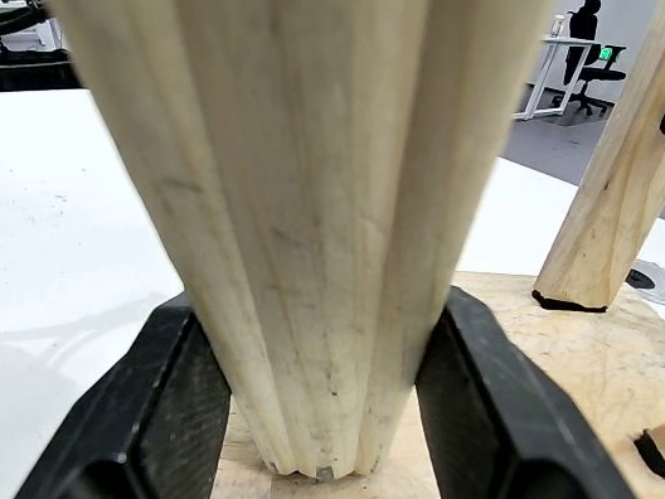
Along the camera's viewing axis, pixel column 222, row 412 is 8 cm out.
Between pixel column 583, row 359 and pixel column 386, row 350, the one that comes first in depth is pixel column 386, row 350.
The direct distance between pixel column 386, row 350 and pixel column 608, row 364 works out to 16 cm.
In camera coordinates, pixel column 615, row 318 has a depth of 20 cm.
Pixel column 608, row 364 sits 17 cm from the camera.
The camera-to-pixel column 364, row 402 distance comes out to 8 cm.
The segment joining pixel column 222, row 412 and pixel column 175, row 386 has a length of 2 cm.
